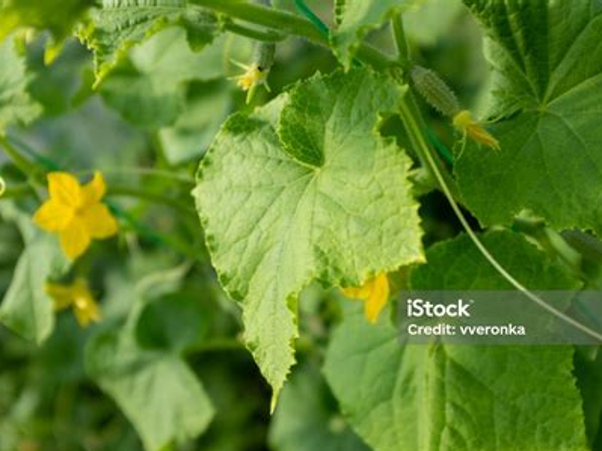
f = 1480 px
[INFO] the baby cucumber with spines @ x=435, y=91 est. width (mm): 11
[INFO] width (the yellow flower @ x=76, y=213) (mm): 41
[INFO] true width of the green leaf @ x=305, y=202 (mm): 95
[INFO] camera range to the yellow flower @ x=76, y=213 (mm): 758
